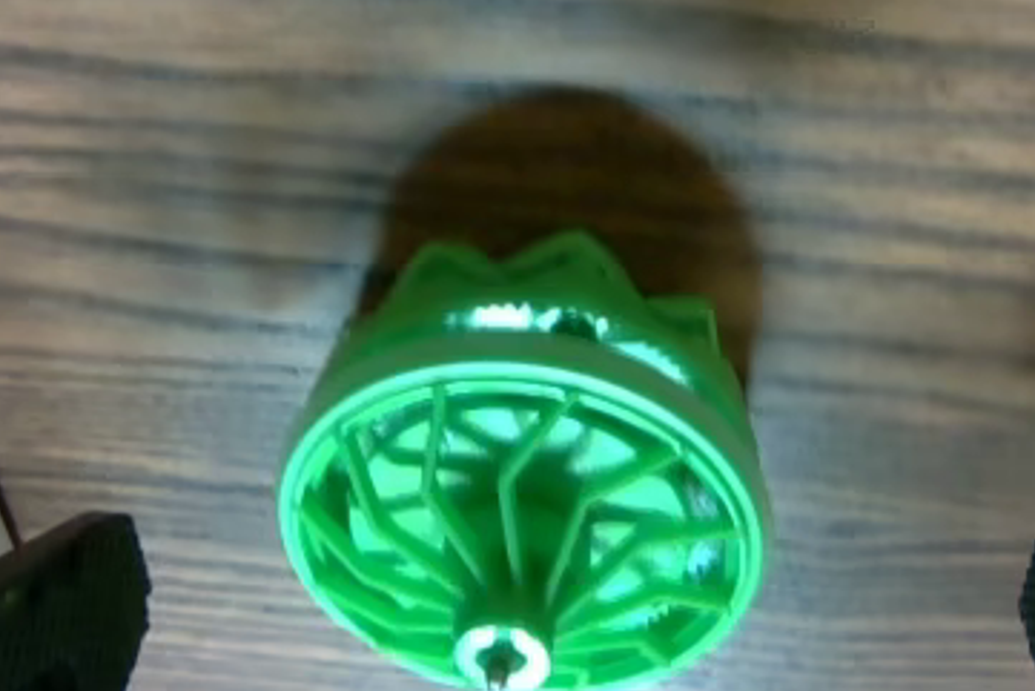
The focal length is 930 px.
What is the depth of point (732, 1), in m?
0.089
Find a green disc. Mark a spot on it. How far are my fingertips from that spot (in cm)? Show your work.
Where the fingertips would meet: pixel (569, 567), depth ≈ 9.5 cm
Green disc: pixel (526, 503), depth ≈ 9.0 cm
Forward = object depth − fingertip depth = 9.0 − 9.5 = -0.5 cm
Right of the fingertips ≈ -0.4 cm
Down from the fingertips ≈ -0.8 cm
Distance = √(forward² + right² + down²) = √((-0.5)² + (-0.4)² + (-0.8)²) = 1.0 cm
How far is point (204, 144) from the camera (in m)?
0.101
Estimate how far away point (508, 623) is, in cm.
8.3
